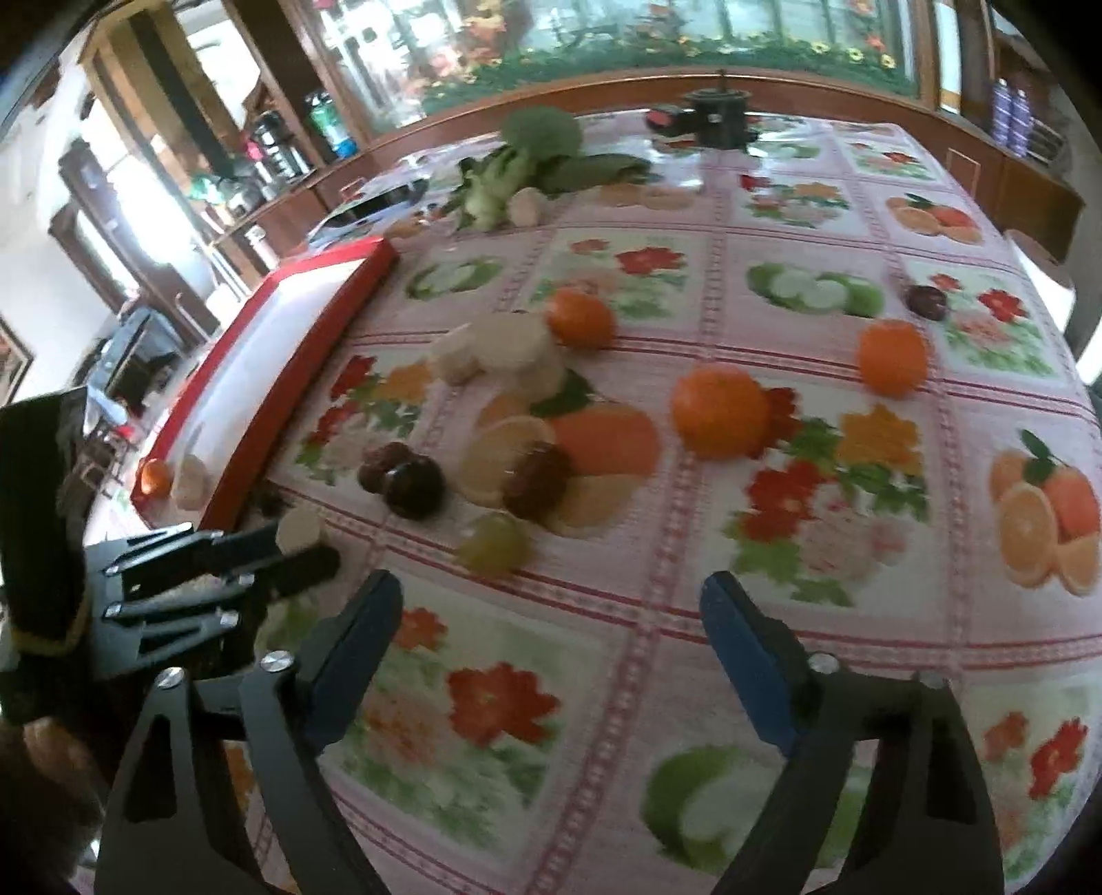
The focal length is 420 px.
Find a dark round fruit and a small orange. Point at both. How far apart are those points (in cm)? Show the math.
Dark round fruit: pixel (414, 489), depth ≈ 16.9 cm
Small orange: pixel (893, 361), depth ≈ 12.8 cm
Offset across the image ≈ 20.5 cm
Depth offset = 16.9 - 12.8 = 4.1 cm
Distance = √(offset across the image² + depth offset²) = √(20.5² + 4.1²) = 20.9 cm
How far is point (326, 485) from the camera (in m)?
0.21
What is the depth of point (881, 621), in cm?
10.5
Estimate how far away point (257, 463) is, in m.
0.23
